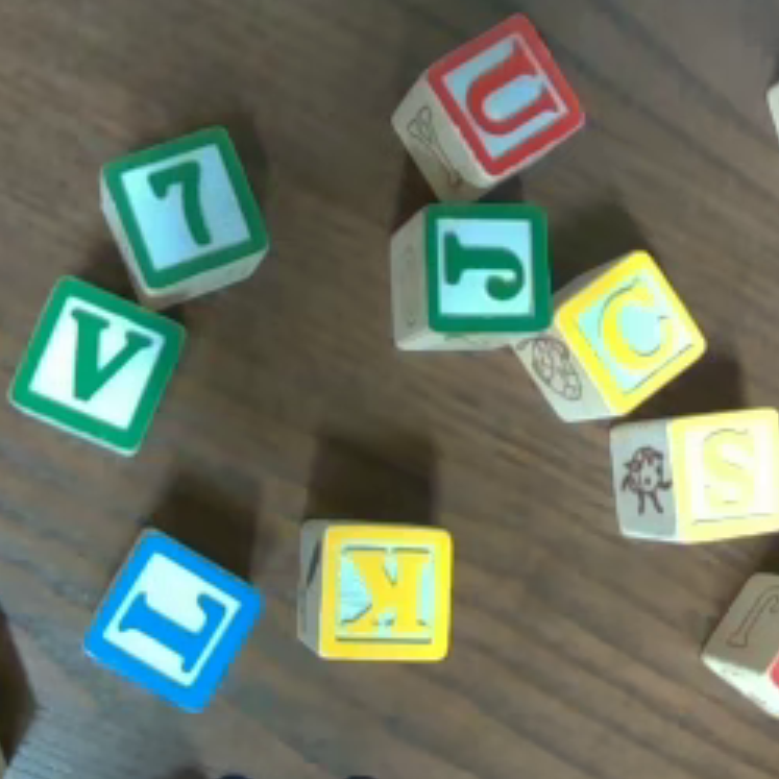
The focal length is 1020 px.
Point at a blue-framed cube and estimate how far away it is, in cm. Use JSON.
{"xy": [176, 614], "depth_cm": 22.2}
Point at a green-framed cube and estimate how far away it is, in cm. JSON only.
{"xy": [186, 220], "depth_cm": 22.3}
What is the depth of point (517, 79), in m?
0.23
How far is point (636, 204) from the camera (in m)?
0.27
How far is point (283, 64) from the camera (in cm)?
25.7
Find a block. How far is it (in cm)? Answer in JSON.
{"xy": [489, 111], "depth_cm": 23.4}
